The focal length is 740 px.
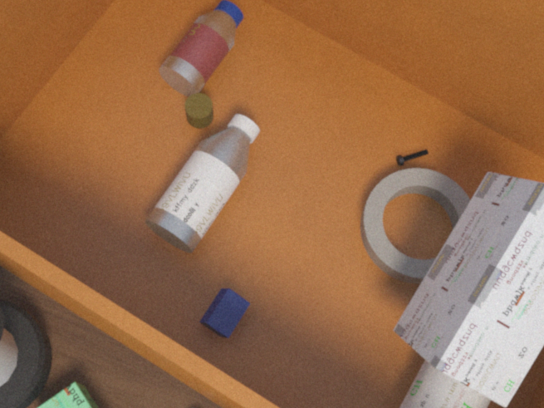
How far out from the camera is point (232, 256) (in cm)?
72.6

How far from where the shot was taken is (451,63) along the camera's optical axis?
722mm

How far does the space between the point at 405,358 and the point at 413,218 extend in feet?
0.46

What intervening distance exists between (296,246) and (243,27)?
9.97 inches

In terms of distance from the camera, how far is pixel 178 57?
29.21 inches

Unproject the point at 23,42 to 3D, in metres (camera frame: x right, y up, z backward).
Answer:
(-0.233, 0.151, -0.698)

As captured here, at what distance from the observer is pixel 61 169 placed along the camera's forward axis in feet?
2.45

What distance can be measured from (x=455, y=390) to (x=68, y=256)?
38.1 centimetres

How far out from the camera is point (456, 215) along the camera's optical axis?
72.7 centimetres

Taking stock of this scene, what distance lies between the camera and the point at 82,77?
30.72 inches

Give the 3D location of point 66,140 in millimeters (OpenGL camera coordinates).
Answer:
(-210, 65, -757)

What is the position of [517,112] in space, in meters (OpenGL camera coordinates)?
(0.244, 0.091, -0.729)

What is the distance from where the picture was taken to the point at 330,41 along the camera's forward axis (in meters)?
0.81

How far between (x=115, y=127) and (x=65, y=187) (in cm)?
8.0

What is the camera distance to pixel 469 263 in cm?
56.7

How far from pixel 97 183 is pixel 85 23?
0.572 feet

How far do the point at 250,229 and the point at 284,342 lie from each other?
0.12m

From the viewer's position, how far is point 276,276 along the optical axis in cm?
72.1
